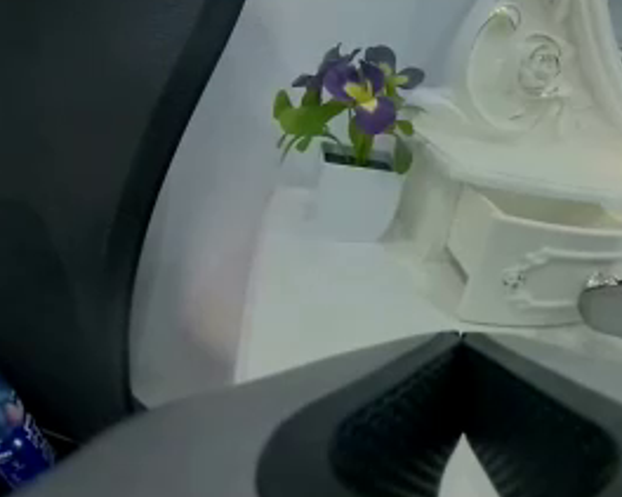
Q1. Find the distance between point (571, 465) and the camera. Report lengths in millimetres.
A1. Roughly 58 mm.

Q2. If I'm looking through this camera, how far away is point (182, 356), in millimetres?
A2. I'd estimate 524 mm.

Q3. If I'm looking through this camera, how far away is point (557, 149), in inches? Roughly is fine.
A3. Roughly 13 in.

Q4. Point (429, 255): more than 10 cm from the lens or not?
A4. yep

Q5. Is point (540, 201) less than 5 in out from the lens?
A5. nope

